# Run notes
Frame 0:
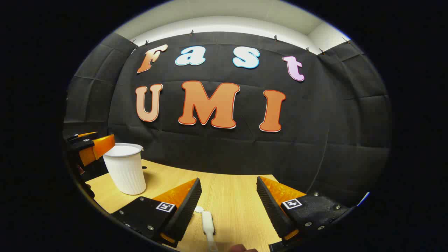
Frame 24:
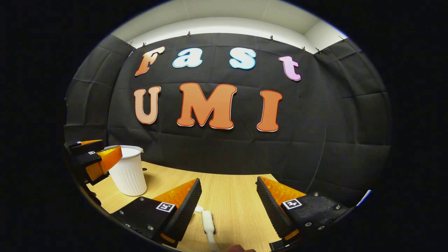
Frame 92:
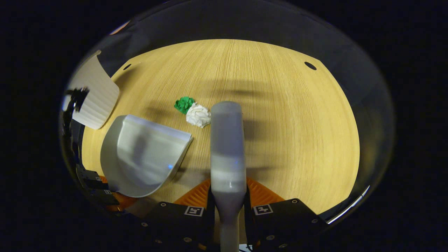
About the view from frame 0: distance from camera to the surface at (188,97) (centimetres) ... 64
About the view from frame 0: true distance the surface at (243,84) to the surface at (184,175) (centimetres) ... 75
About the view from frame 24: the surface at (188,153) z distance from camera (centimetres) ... 70
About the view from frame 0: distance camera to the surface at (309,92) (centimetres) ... 63
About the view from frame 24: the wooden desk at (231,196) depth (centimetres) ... 47
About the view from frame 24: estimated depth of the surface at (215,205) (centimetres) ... 39
